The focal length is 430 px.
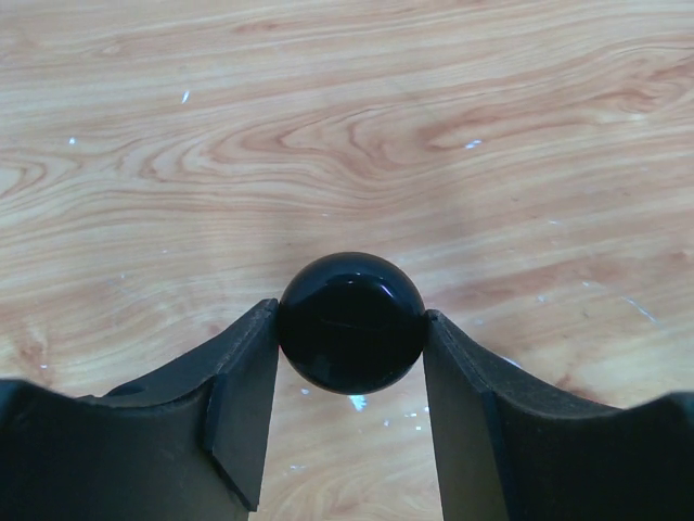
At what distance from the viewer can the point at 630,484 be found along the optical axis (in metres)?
0.042

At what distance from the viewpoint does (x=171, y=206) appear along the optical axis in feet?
0.749

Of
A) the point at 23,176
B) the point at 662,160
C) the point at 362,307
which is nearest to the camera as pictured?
the point at 362,307

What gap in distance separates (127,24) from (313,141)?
12.3cm

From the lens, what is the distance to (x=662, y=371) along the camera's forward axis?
247 millimetres

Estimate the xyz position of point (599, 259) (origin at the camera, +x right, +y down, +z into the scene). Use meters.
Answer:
(0.145, -0.003, 0.249)

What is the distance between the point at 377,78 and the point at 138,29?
137 millimetres

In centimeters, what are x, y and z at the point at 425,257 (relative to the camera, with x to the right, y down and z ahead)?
(4.0, -0.4, 23.9)

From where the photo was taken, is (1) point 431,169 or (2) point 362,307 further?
(1) point 431,169

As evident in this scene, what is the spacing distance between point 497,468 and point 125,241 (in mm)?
217

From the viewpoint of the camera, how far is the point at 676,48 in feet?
0.871

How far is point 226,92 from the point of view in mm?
236

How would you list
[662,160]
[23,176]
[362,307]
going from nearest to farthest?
1. [362,307]
2. [23,176]
3. [662,160]

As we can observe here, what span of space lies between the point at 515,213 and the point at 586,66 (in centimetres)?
10.5

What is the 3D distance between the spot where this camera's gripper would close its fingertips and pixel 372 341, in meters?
0.020

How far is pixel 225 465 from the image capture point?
0.086 m

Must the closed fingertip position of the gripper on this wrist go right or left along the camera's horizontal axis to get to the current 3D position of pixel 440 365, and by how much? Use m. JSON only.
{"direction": "right", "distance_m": 0.025}

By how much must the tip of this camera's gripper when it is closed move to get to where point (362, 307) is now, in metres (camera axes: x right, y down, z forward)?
(0.003, -0.005, -0.021)

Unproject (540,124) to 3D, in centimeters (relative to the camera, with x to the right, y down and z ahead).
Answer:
(11.2, -8.4, 25.3)

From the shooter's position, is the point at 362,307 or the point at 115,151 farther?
the point at 115,151

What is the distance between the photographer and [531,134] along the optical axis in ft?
0.825

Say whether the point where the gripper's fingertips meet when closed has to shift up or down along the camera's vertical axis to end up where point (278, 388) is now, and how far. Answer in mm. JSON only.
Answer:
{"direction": "down", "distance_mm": 47}

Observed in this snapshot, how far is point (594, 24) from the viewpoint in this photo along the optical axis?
26.2cm

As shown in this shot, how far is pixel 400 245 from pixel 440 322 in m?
0.114

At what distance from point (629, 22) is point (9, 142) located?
37.0 cm

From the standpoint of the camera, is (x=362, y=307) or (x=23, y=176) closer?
(x=362, y=307)

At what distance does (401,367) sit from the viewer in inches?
5.29
